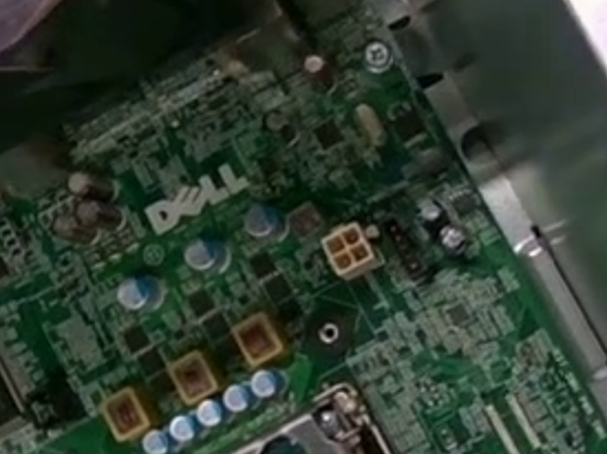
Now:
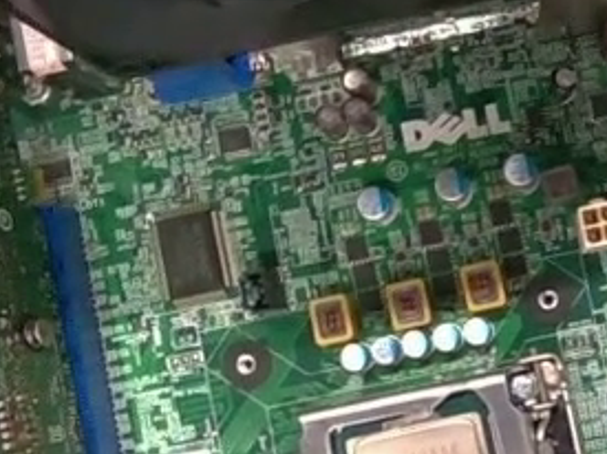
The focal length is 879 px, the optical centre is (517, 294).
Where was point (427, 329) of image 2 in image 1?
[217, 396]
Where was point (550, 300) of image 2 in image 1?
[331, 333]
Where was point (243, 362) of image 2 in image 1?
out of view
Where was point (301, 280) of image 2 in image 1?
[93, 385]
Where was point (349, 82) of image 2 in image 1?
[75, 187]
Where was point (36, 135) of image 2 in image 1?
out of view
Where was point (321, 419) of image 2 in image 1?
out of view
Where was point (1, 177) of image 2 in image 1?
out of view
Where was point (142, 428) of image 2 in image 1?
out of view
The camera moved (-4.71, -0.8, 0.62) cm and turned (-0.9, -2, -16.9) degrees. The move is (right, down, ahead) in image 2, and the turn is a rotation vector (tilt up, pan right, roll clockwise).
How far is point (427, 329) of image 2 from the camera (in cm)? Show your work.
In image 1: (217, 396)
Lens distortion: small
Without the rotation = (217, 396) rotated by (0.9, 2, 16.9) degrees = (236, 295)
Parallax in x = 236 - 427 = -191 px
Pixels from centre = 236 - 517 = -281 px
Depth = (focal length · move right - pixels from centre · move ahead) / parallax = (879 · (-4.71) - (-281) · 0.62) / (-191) = (-4140.09 - (-174.22)) / (-191) = -3965.87 / (-191) = 20.8 cm
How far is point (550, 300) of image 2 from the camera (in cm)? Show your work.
In image 1: (331, 333)
Lens distortion: small
Without the rotation = (331, 333) rotated by (0.9, 2, 16.9) degrees = (361, 268)
Parallax in x = 361 - 550 = -189 px
Pixels from centre = 361 - 517 = -156 px
Depth = (focal length · move right - pixels from centre · move ahead) / parallax = (879 · (-4.71) - (-156) · 0.62) / (-189) = (-4140.09 - (-96.72)) / (-189) = -4043.37 / (-189) = 21.4 cm
